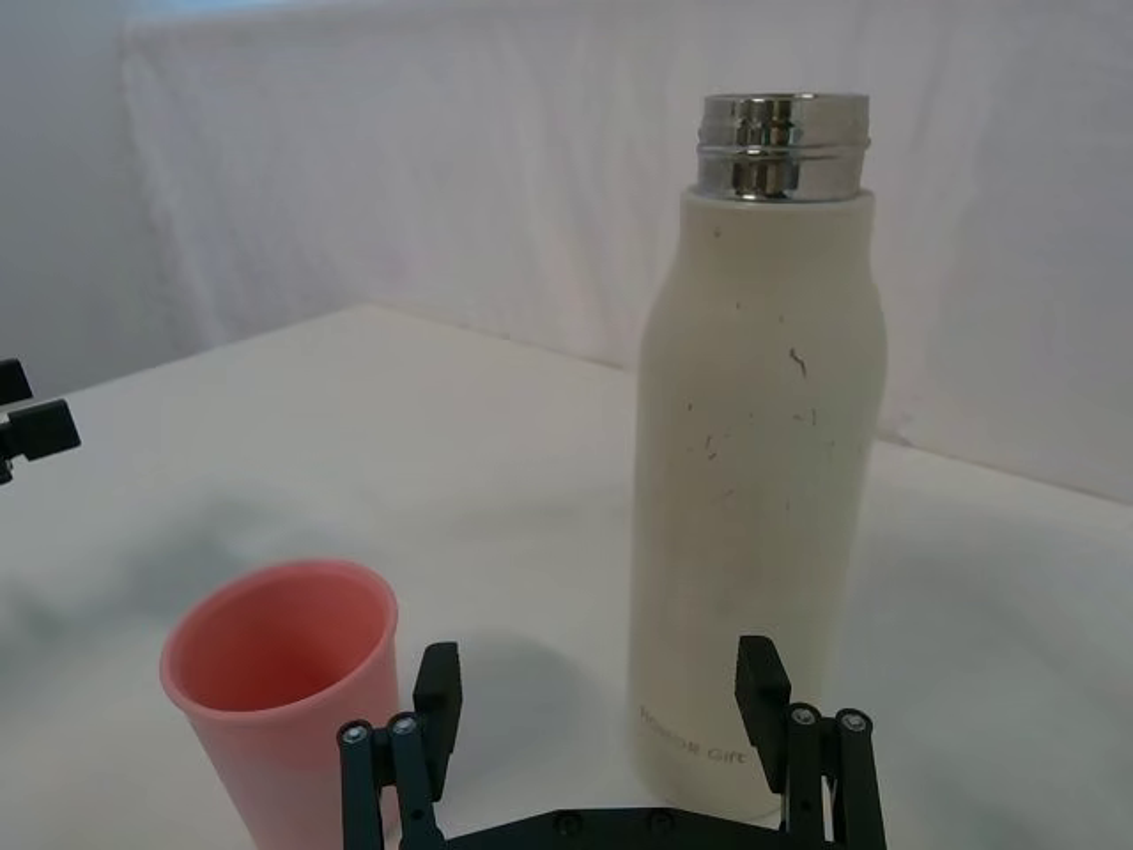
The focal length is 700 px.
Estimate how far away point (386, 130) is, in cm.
65.9
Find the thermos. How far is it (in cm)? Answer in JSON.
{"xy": [756, 494], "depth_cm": 17.1}
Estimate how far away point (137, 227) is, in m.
0.992
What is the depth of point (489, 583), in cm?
35.8
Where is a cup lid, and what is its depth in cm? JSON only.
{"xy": [292, 680], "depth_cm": 24.9}
